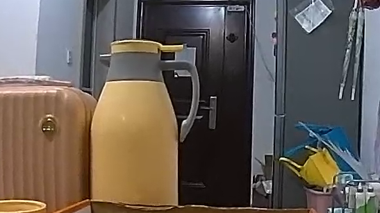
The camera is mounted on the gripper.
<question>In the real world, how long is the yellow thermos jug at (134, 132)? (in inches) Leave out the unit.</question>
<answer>9.9</answer>
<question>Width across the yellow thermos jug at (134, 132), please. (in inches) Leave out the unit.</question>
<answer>5.9</answer>
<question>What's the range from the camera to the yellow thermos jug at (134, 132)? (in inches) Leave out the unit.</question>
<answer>29.5</answer>
